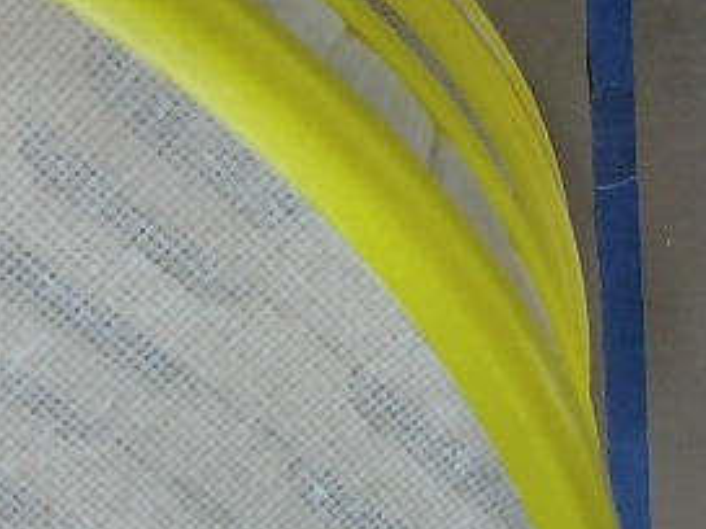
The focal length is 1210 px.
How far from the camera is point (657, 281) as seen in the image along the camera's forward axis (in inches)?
10.93

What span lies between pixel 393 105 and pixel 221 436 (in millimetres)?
63

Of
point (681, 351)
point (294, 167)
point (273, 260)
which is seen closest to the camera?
point (294, 167)

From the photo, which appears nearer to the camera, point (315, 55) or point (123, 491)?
point (315, 55)

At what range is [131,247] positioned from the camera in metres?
0.154

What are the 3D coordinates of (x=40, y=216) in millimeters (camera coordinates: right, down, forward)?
(-38, -6, 155)

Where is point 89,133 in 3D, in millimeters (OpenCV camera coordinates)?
(-31, -16, 149)

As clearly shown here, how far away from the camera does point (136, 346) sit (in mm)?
160

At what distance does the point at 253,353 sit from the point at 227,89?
57 mm

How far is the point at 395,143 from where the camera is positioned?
11.1cm

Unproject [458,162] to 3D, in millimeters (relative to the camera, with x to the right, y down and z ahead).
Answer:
(11, -11, 126)

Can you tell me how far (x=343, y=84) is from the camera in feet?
0.363

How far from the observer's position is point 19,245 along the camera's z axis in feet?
0.517

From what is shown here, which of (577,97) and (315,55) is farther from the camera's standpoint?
(577,97)

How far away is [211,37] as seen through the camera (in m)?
0.104

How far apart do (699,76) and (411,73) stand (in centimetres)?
15.0

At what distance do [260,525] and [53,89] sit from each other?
0.207 feet

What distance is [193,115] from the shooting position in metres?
0.143

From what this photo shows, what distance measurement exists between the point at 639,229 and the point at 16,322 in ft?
0.515

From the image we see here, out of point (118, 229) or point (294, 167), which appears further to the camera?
point (118, 229)

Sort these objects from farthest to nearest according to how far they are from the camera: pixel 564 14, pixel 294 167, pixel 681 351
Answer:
pixel 681 351
pixel 564 14
pixel 294 167

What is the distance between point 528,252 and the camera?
5.70 inches

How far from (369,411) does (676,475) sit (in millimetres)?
163
